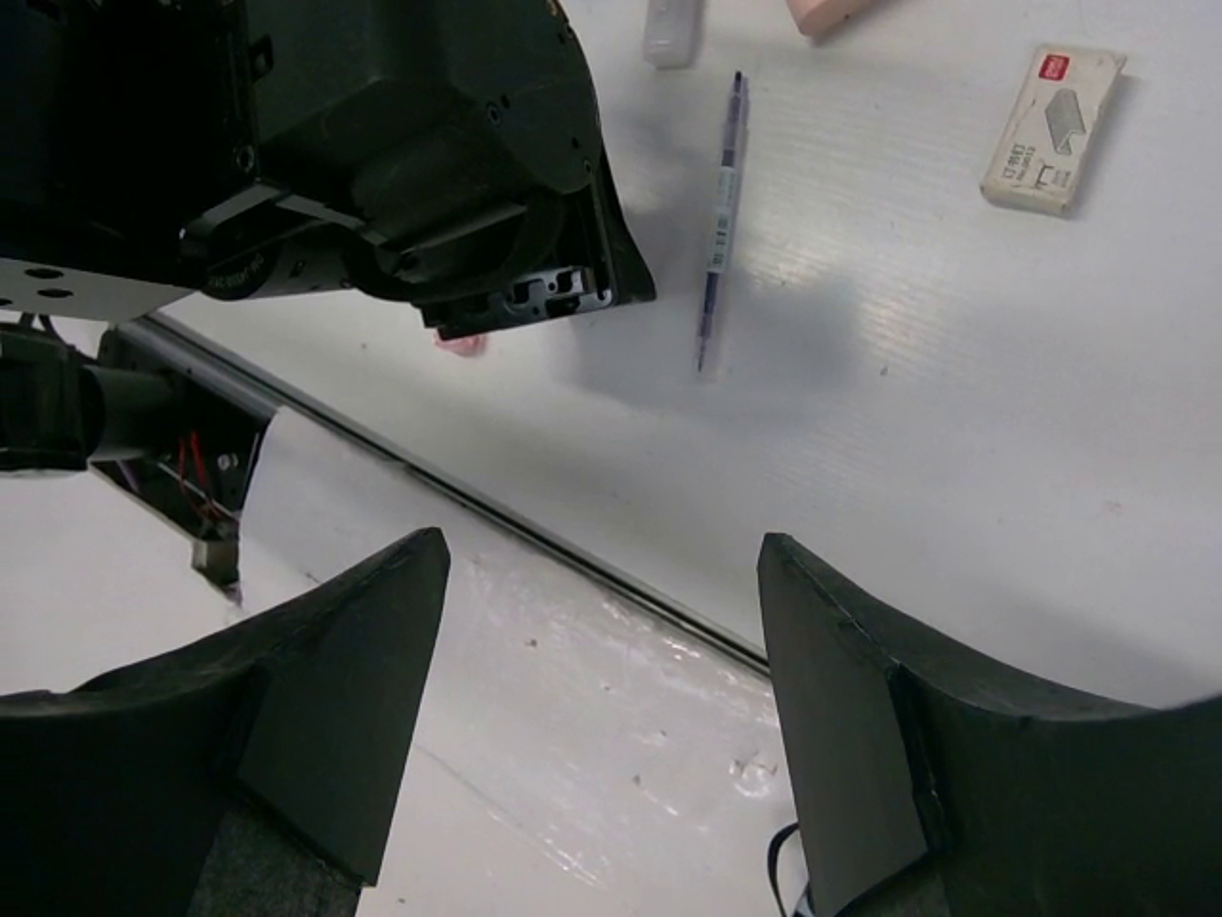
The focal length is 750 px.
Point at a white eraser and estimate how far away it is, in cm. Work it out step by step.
Position in the image: (1072, 81)
Endpoints: (1014, 112), (1091, 141)
Apparent size = sqrt((1091 - 1014)**2 + (141 - 112)**2) = 82 px
Physical size ~ 2.9 cm
Depth = focal length * physical size / apparent size = 750 * 2.9 / 82 = 26.5 cm
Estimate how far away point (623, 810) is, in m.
0.380
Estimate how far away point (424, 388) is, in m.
0.438
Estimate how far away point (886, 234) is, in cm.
31.6
